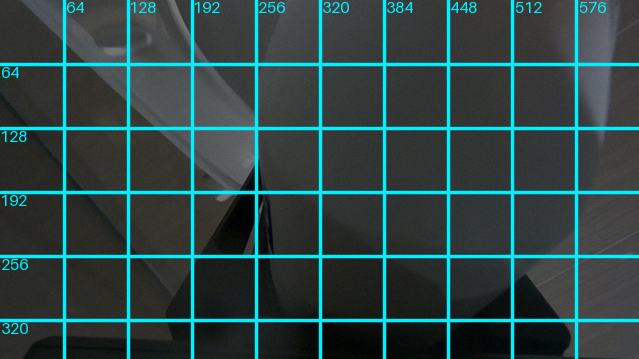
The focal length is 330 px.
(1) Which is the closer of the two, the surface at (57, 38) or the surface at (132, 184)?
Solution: the surface at (57, 38)
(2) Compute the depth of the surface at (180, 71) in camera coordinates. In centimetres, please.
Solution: roughly 26.8 cm
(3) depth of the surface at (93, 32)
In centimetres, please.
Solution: roughly 25.7 cm
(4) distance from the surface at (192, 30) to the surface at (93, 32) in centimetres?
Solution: roughly 7.8 cm
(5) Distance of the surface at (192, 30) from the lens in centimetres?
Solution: roughly 25.7 cm
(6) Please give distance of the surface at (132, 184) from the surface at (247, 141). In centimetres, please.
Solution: roughly 11.8 cm
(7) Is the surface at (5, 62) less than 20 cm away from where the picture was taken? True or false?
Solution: false
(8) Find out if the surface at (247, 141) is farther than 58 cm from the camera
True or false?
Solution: false
